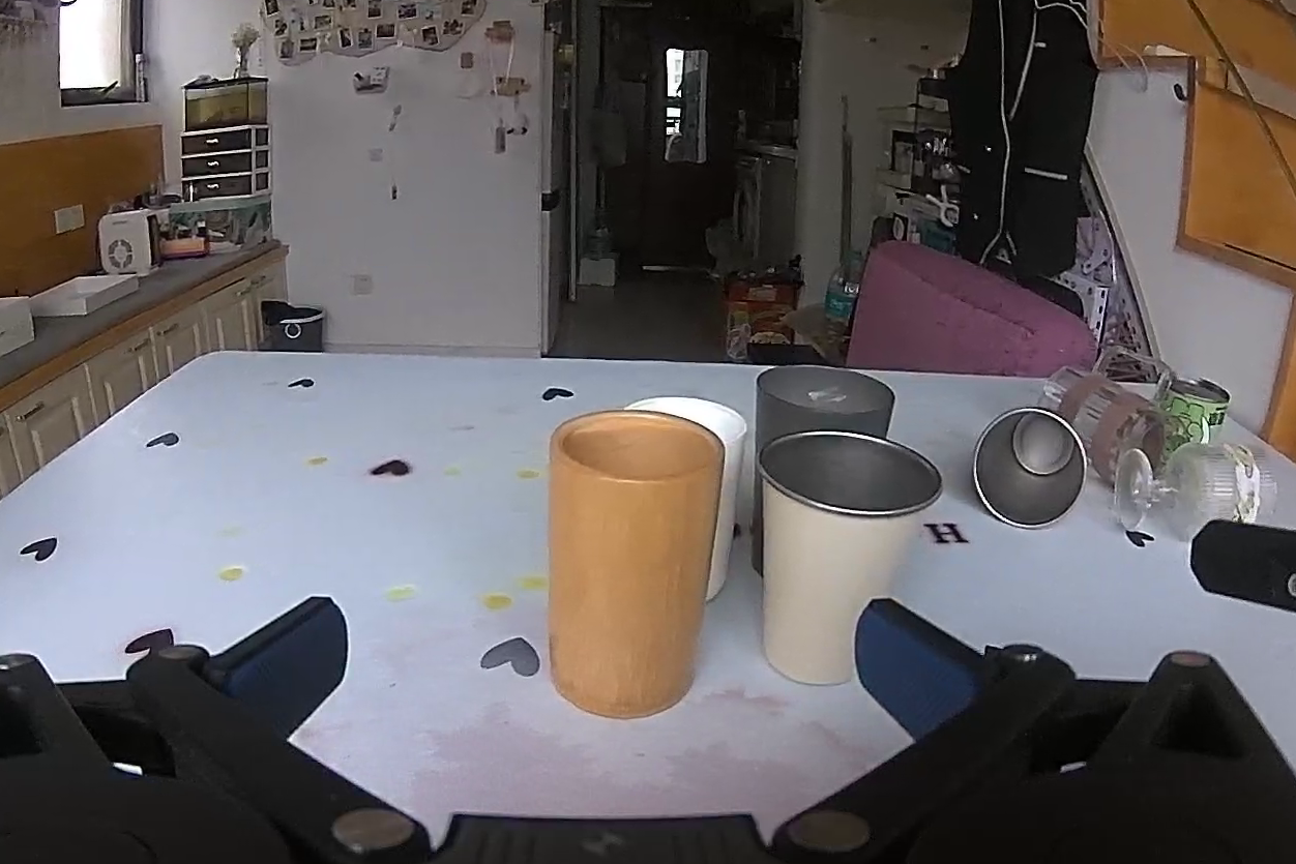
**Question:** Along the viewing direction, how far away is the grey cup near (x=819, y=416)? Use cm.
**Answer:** 34.5 cm.

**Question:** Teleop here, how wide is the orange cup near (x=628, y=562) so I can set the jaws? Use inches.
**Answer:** 2.4 in.

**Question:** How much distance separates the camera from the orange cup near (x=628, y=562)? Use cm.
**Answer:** 27.1 cm.

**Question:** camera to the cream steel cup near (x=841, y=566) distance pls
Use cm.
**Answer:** 28.6 cm.

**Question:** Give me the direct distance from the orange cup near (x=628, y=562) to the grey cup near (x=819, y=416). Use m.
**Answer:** 0.128 m.

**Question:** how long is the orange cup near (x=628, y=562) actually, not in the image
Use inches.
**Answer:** 4.9 in.

